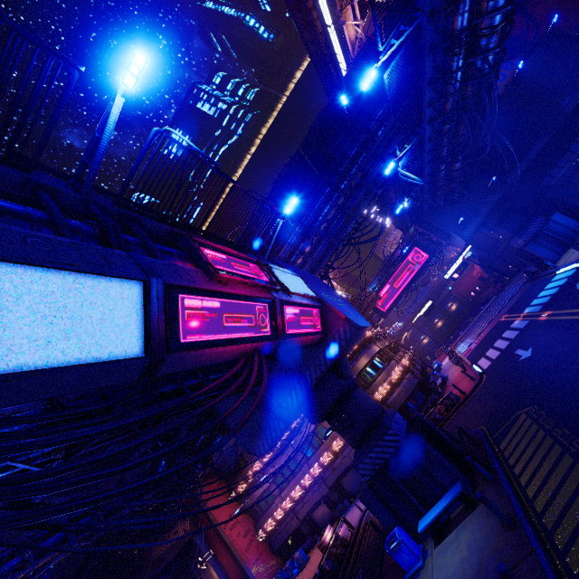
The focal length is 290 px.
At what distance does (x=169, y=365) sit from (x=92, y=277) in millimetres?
2195

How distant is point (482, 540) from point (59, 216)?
14.3 meters

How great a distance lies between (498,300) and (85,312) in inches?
1932

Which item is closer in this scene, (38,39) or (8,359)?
(8,359)

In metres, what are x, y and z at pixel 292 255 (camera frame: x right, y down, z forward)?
(0.28, -2.99, 25.53)

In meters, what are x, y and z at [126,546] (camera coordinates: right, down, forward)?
(-2.09, 3.30, 3.71)

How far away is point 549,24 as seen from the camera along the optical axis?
27.9 m

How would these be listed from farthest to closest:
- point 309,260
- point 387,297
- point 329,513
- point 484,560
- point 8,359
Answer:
point 387,297, point 329,513, point 309,260, point 484,560, point 8,359

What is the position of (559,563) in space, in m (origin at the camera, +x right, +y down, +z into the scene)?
(6.26, 6.35, 6.71)

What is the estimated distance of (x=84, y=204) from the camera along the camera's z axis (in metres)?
6.55

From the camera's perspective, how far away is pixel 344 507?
27969 mm

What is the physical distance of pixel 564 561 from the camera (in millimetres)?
6652

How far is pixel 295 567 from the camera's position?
27.3 m

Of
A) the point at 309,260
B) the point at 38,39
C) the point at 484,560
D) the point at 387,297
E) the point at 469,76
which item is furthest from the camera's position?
the point at 387,297

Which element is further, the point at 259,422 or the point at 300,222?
the point at 300,222

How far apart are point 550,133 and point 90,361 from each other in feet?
136

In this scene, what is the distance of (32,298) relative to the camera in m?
3.79

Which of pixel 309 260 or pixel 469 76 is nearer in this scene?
pixel 469 76

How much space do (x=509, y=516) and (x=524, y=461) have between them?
8.20 ft

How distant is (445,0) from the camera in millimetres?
10766

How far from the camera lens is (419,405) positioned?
1082 inches

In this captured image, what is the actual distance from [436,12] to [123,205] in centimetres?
1404

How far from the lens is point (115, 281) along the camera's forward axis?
191 inches
